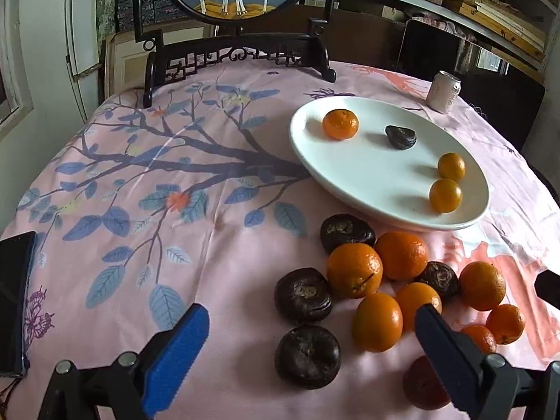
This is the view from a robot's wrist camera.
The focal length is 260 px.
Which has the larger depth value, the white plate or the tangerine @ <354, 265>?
Of the white plate and the tangerine @ <354, 265>, the more remote from the camera is the white plate.
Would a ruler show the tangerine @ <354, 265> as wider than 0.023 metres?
Yes.
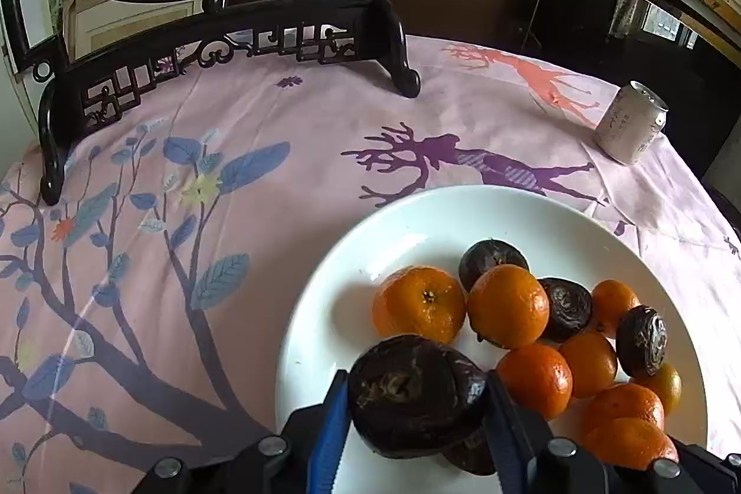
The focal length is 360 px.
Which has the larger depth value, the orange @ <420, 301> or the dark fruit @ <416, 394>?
Of the orange @ <420, 301> and the dark fruit @ <416, 394>, the more remote from the camera is the orange.
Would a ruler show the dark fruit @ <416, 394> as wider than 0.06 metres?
No.
